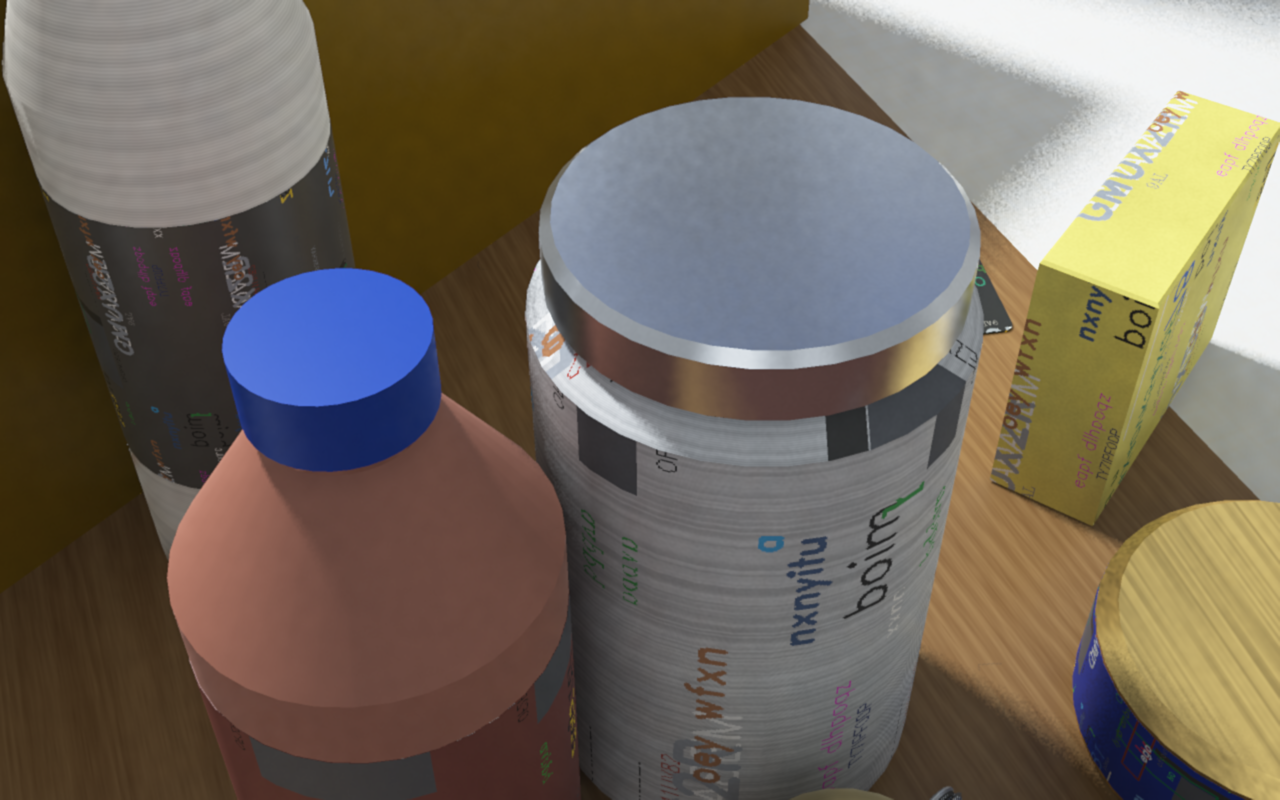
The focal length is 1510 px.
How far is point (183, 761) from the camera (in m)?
0.34
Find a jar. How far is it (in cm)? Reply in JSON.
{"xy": [750, 437], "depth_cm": 24.0}
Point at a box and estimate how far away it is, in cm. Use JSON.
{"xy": [1130, 303], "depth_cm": 34.2}
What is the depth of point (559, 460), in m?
0.27
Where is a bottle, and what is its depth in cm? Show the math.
Position in the image: (373, 568)
Edge pixels: (170, 550), (564, 528)
Size in the image = √((564 − 170)² + (550 − 528)²) = 395 px
Actual size ≈ 6.3 cm
Distance = focal length × actual size / size in the image = 1510 × 6.3 / 395 = 24.1 cm
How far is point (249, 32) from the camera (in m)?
0.28
